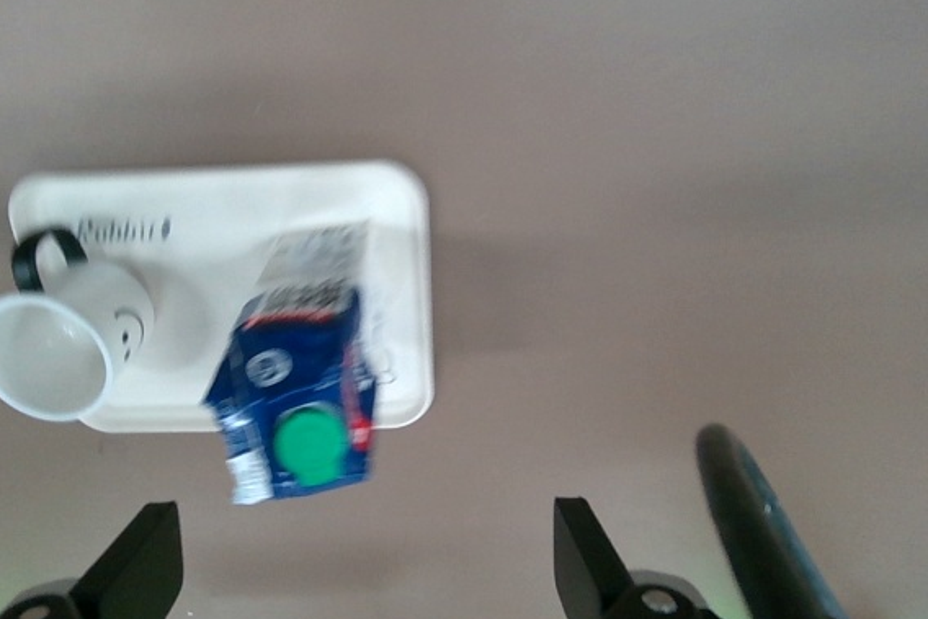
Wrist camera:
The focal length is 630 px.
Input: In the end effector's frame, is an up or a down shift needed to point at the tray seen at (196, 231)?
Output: up
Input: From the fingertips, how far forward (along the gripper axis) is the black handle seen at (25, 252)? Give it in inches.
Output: 12 in
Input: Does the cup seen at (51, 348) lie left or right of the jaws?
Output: left
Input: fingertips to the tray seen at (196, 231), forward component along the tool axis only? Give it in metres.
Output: 0.32 m
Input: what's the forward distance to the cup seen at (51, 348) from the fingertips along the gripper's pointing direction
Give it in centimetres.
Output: 29 cm
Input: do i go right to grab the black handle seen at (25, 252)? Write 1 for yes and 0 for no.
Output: 0
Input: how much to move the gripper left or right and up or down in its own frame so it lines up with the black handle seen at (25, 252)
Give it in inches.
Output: left: 10 in, up: 2 in
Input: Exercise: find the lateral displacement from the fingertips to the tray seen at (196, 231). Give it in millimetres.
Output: left: 145 mm
